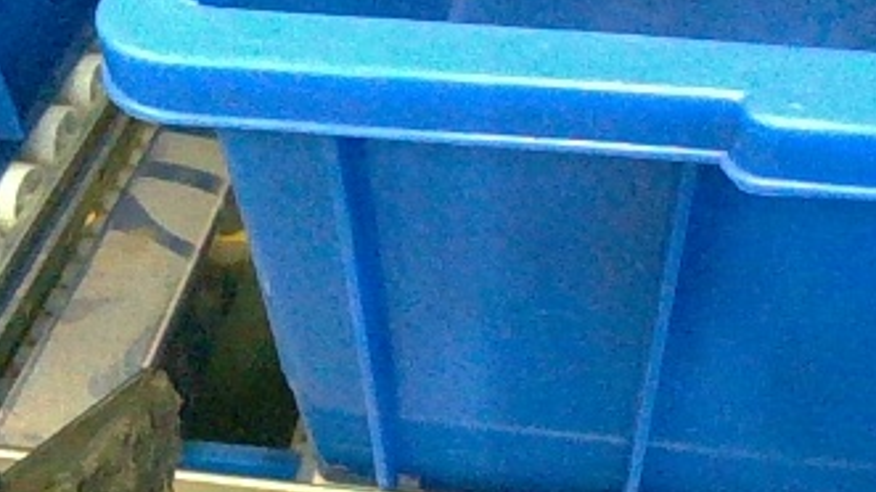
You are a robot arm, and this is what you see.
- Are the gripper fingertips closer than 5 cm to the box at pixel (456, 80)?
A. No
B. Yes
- A
